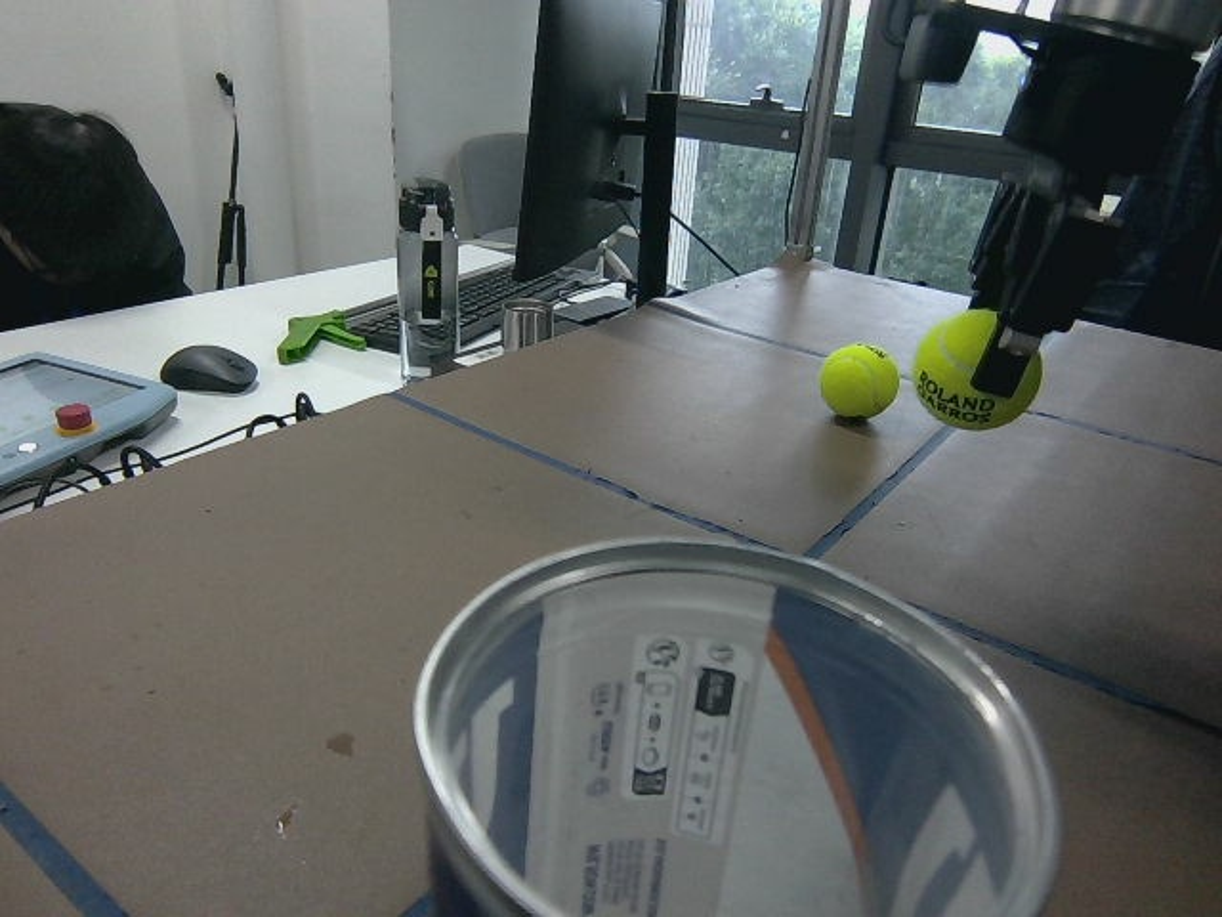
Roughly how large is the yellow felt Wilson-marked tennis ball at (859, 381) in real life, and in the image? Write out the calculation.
Actual span ≈ 6.5 cm
Endpoints: (820, 381), (898, 381)
Span in the image = 898 − 820 = 78 px
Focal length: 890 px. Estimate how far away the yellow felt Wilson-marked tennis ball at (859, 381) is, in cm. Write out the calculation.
Depth = focal length × actual span / span in the image = 890 × 6.5 / 78 = 74.2 cm
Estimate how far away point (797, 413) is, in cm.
79.3
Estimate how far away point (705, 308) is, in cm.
107.9
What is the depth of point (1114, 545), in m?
0.614
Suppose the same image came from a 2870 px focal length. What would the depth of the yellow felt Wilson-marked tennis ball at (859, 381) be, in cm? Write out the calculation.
Depth = focal length × actual span / span in the image = 2870 × 6.5 / 78 = 239.2 cm
